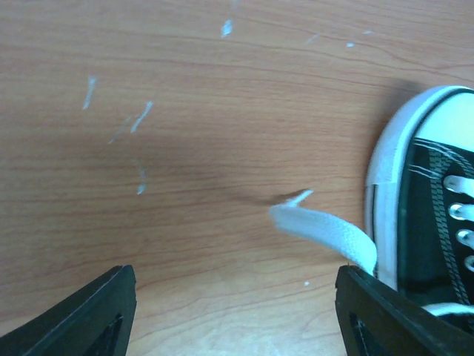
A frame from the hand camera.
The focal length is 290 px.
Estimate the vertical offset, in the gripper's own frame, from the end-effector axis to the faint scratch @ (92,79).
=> Up by 5.5 centimeters.
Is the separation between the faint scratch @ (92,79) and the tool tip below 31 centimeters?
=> Yep.
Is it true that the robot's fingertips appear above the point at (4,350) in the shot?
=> Yep.
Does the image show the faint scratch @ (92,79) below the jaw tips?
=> Nope.
